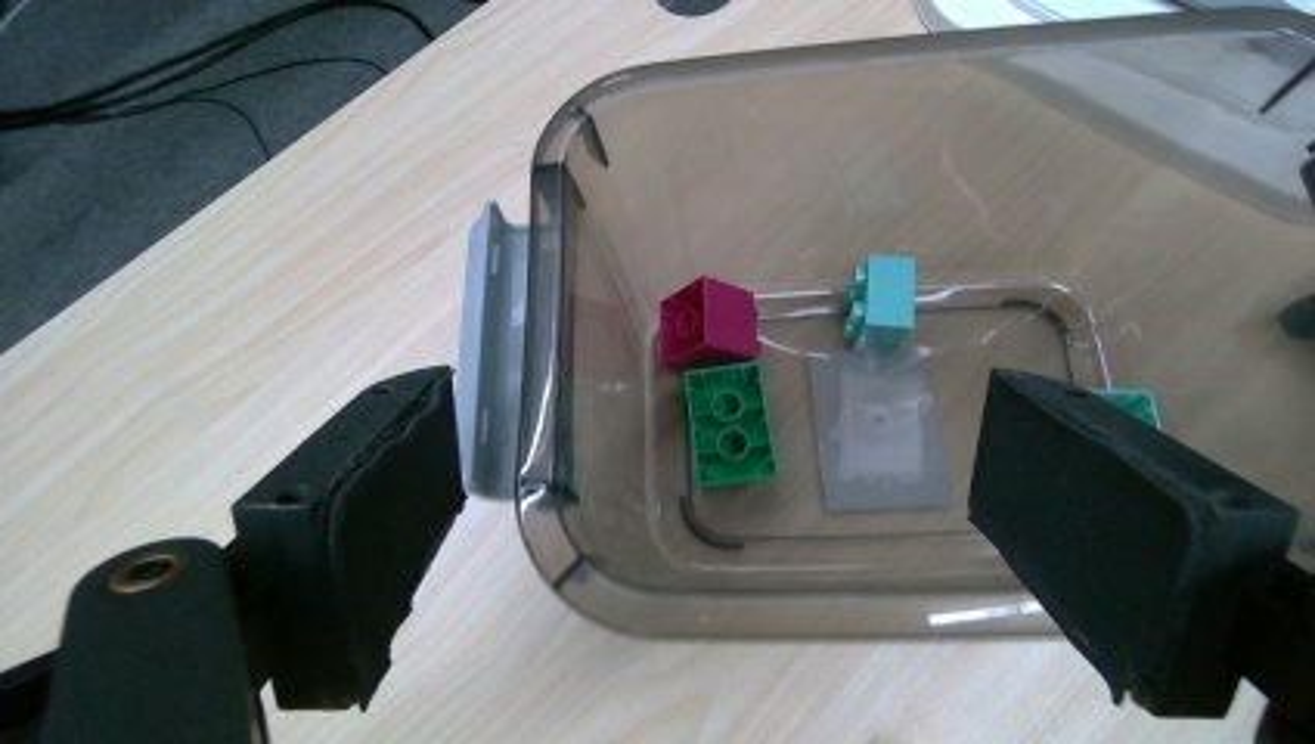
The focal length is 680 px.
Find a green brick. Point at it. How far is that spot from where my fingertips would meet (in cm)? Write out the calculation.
Where the fingertips would meet: at (714, 417), depth ~ 11.4 cm
Green brick: at (727, 410), depth ~ 27.9 cm
Forward = object depth - fingertip depth = 27.9 - 11.4 = 16.5 cm
Right of the fingertips ~ 1.9 cm
Down from the fingertips ~ 0.8 cm
Distance = sqrt(forward**2 + right**2 + down**2) = sqrt(16.5**2 + 1.9**2 + 0.8**2) = 16.6 cm
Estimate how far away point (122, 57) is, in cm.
128.4
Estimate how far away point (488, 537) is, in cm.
29.2
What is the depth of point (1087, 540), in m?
0.08
